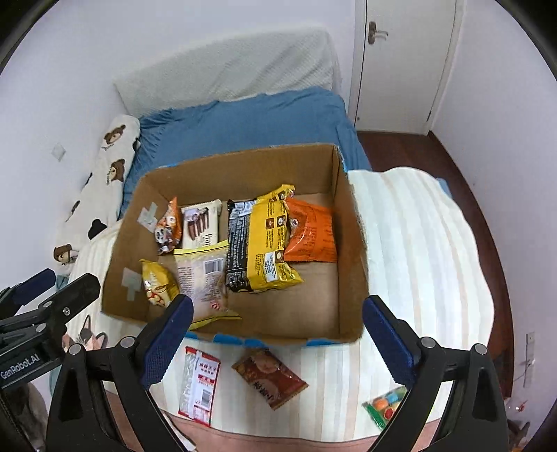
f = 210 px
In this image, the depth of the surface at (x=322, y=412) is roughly 22.7 cm.
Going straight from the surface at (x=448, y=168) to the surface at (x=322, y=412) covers 198.7 cm.
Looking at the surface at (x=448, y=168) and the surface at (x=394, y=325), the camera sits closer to the surface at (x=394, y=325).
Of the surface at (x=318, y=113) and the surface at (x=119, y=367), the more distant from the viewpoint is the surface at (x=318, y=113).
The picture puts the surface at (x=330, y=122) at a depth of 108.4 cm.
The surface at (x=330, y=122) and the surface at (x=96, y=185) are 145.3 cm apart.
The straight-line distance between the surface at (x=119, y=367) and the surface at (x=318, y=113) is 136.8 cm.
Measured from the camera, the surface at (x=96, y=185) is 93.5 cm away.
